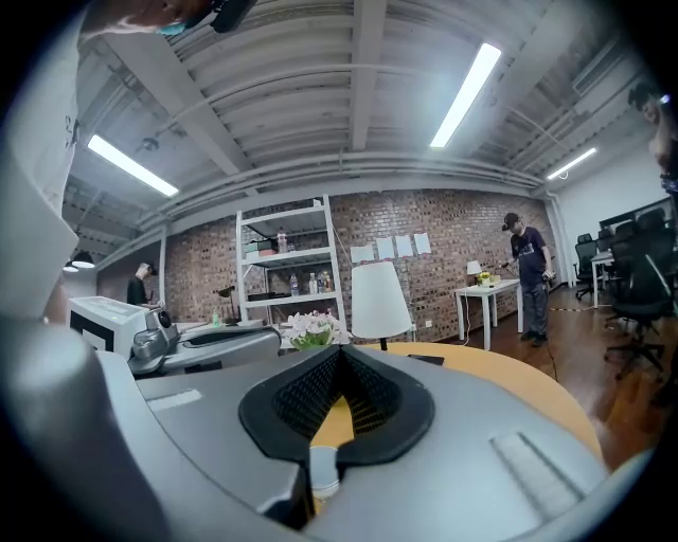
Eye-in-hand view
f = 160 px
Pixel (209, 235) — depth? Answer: 2.10 metres.
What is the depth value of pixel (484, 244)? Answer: 2.07 metres.
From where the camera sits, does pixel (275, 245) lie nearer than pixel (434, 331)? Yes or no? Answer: Yes.
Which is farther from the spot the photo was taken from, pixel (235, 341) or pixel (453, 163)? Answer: Pixel (453, 163).
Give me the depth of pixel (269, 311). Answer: 1.93 metres.
